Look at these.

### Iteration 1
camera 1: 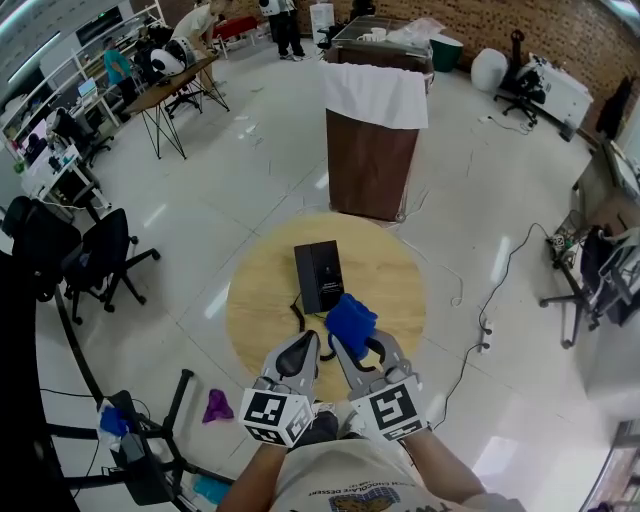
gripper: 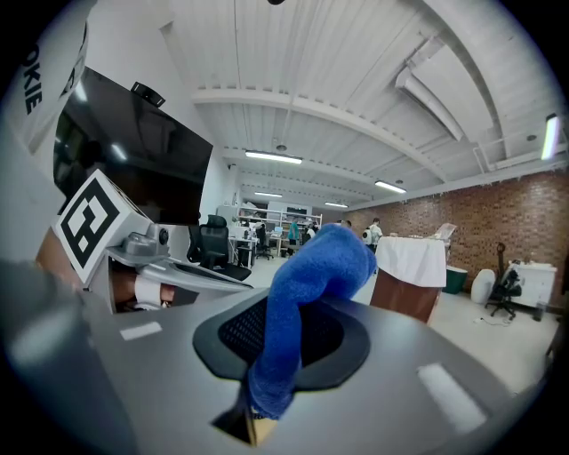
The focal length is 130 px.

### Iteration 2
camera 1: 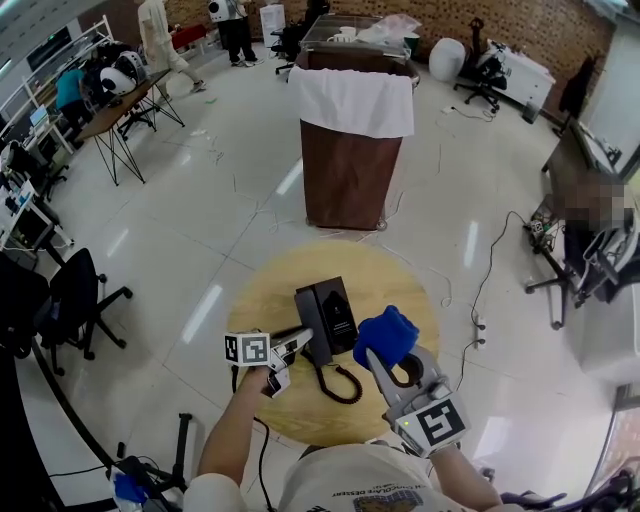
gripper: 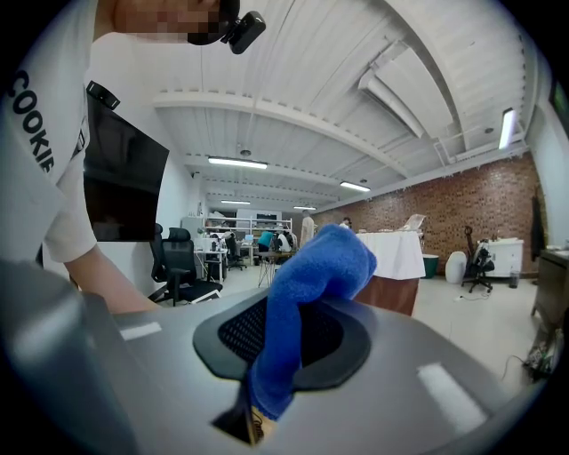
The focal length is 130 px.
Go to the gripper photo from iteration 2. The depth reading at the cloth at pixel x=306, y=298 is 7 cm.
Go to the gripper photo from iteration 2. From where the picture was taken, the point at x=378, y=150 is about 240 cm away.
